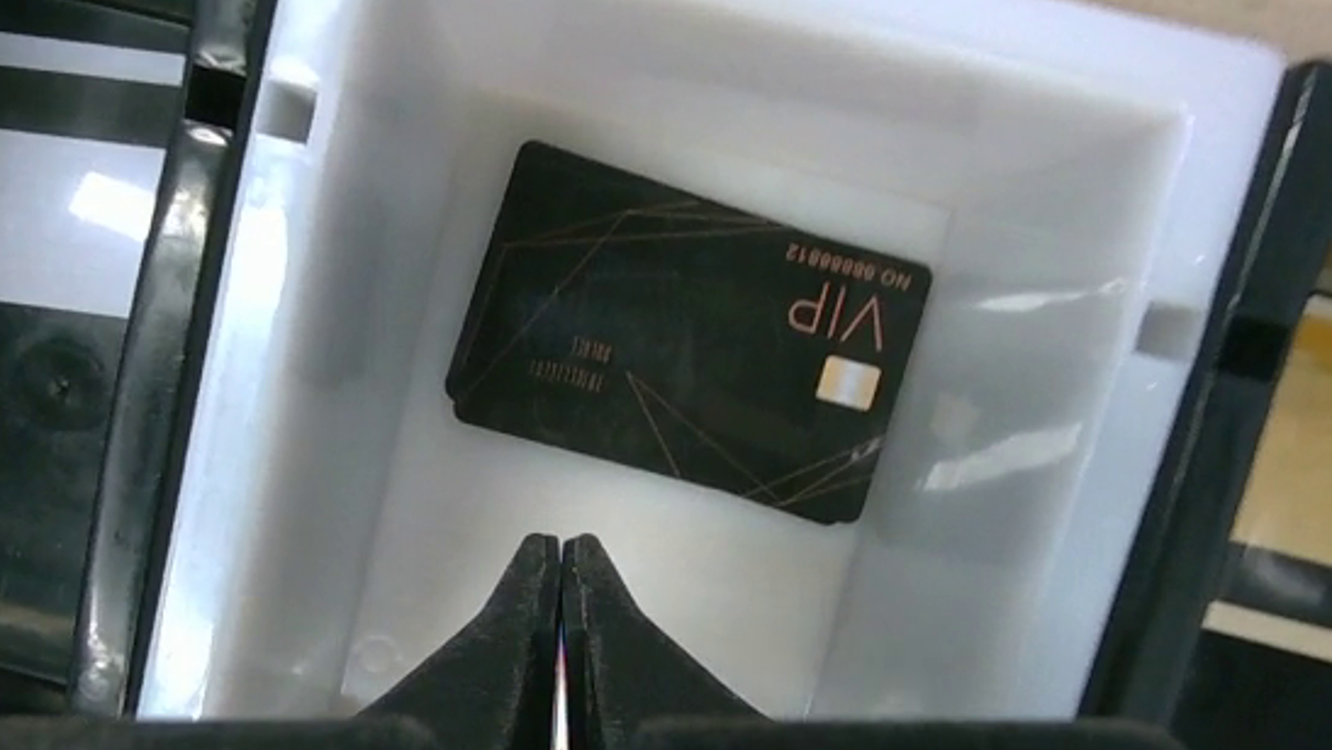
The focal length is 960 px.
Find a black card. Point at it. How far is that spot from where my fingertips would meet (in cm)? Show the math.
Where the fingertips would meet: pixel (561, 555), depth ≈ 15.0 cm
Black card: pixel (658, 329), depth ≈ 19.1 cm
Ahead = object depth - fingertip depth = 19.1 - 15.0 = 4.1 cm
Right of the fingertips ≈ 1.9 cm
Down from the fingertips ≈ -4.1 cm
Total distance = √(ahead² + right² + down²) = √(4.1² + 1.9² + (-4.1)²) = 6.1 cm
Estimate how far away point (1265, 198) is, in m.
0.114
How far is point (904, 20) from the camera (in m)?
0.115
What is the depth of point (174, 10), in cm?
18.9
